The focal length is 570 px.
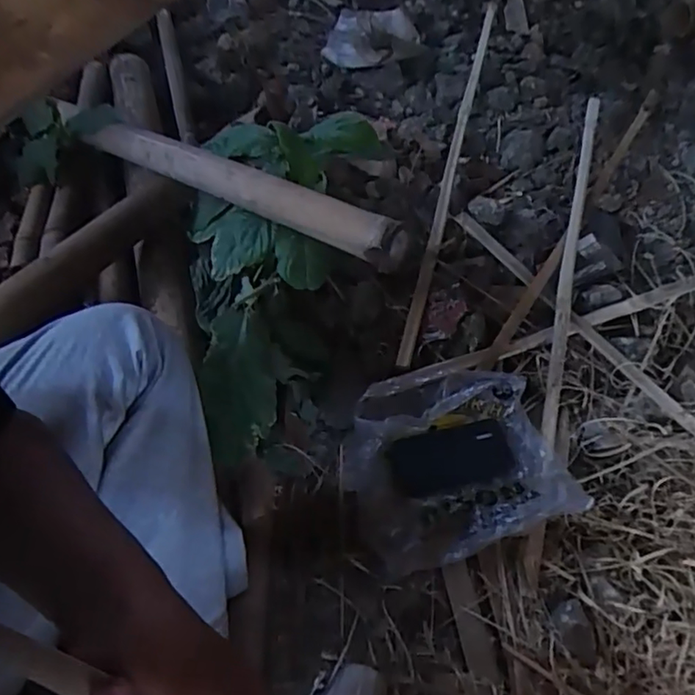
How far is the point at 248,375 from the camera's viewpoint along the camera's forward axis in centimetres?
68.1

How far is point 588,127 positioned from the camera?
1157 mm

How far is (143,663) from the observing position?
280mm

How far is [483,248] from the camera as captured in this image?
1.04 metres

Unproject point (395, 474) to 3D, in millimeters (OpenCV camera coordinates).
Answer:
(65, 173, 778)

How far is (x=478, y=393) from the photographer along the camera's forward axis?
2.691 feet

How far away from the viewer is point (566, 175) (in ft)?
3.71

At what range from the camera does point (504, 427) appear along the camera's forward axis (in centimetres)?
82.9

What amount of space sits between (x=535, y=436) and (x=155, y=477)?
530mm

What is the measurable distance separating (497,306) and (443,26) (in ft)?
2.98

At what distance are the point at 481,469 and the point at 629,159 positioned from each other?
2.507 feet

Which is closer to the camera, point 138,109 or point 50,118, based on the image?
point 50,118

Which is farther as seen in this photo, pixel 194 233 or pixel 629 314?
pixel 629 314

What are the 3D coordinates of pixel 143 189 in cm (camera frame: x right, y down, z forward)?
(-30.5, -23.7, 85.6)

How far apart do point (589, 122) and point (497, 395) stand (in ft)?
2.23

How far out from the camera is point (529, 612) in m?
0.69

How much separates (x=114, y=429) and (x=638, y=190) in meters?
1.07

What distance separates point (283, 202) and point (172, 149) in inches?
8.66

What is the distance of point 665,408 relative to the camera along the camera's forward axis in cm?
85.9

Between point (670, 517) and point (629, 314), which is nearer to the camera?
point (670, 517)

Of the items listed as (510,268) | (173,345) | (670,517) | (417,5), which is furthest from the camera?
(417,5)

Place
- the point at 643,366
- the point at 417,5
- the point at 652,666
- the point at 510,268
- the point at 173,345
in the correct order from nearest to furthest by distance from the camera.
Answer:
the point at 173,345 < the point at 652,666 < the point at 643,366 < the point at 510,268 < the point at 417,5

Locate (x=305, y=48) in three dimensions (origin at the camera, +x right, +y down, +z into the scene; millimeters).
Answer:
(-98, -690, 1323)
